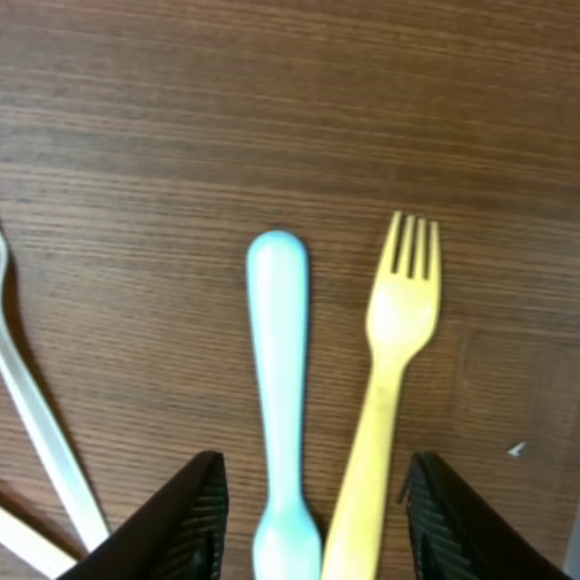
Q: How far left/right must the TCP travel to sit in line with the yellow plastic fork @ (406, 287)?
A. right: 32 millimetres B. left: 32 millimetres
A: A
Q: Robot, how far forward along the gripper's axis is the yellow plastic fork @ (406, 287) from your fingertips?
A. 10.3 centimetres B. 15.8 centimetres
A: A
